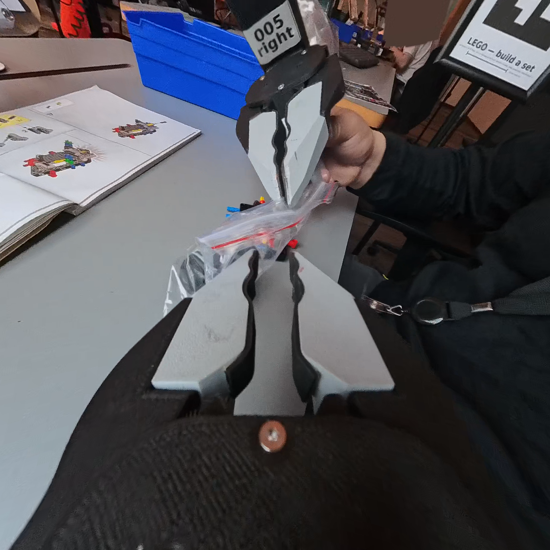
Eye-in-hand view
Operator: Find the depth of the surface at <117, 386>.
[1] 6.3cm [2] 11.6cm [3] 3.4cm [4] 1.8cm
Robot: 1
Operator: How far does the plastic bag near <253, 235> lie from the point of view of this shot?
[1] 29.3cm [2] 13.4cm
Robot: 2
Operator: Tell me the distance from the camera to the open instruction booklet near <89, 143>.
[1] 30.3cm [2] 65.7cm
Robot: 1
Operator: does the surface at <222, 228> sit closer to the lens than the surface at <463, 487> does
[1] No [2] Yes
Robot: 1
